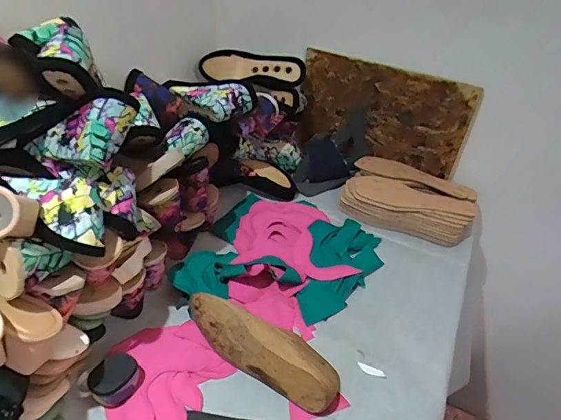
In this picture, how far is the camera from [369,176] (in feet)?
2.969

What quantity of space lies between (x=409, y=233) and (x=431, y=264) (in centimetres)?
9.1

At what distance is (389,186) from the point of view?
0.888m

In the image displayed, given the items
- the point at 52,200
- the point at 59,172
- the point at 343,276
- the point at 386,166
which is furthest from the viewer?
the point at 386,166

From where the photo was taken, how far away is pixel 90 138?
20.71 inches

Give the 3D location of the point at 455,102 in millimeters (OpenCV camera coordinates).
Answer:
(358, -219, 869)

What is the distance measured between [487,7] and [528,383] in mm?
1177

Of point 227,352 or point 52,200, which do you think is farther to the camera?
point 227,352

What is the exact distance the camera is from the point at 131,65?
121.5 cm

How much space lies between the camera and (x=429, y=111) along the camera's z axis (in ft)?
2.952

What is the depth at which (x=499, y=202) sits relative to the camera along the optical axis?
1103 mm

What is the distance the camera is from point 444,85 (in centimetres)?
87.4

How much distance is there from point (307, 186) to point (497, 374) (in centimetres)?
88.6

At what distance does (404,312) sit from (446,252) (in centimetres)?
18.3

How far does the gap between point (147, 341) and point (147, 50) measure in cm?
85.7

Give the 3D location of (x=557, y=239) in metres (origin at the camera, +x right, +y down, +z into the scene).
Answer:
(0.734, 0.079, 1.126)

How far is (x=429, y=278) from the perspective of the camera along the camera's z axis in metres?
0.753

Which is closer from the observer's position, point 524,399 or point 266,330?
point 266,330

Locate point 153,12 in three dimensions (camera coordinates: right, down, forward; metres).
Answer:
(-0.335, -0.520, 1.119)

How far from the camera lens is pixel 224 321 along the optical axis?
1.978 feet

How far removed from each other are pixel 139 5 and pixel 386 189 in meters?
0.808

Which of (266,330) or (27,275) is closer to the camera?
(27,275)

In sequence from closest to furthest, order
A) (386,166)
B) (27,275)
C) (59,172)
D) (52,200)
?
(27,275) < (52,200) < (59,172) < (386,166)
